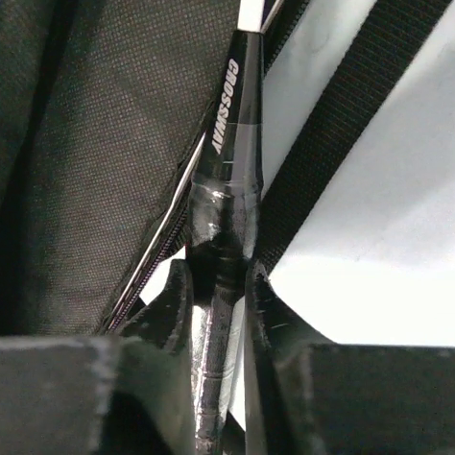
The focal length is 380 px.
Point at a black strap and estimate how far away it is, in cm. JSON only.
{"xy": [401, 20], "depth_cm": 10.7}
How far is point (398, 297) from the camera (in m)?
0.135
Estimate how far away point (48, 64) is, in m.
0.148
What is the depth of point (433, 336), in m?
0.131
